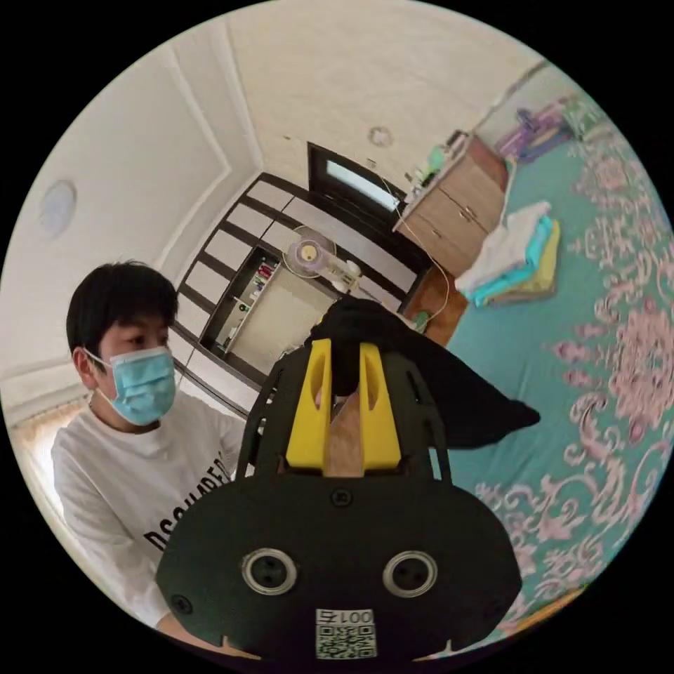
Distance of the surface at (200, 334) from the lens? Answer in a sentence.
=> From where the picture was taken, the surface at (200, 334) is about 284.8cm away.
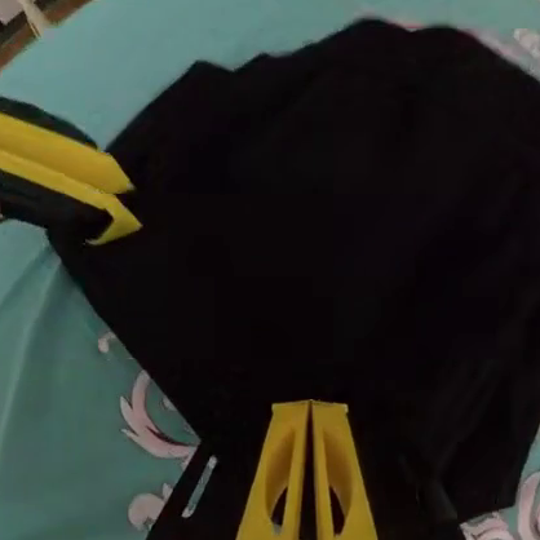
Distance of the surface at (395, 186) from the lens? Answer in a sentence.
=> From where the picture was taken, the surface at (395, 186) is about 24.3cm away.
